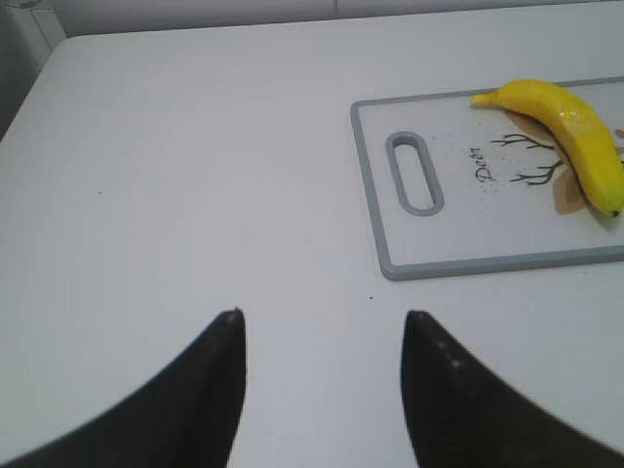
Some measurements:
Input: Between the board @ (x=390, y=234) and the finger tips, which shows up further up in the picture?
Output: The board @ (x=390, y=234).
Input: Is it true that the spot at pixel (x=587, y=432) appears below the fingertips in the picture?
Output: Yes.
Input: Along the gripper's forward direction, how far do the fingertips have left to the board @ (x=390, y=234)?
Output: Roughly 28.6 centimeters.
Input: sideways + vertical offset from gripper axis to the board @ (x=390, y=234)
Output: 6.3 centimeters right; 8.6 centimeters down.
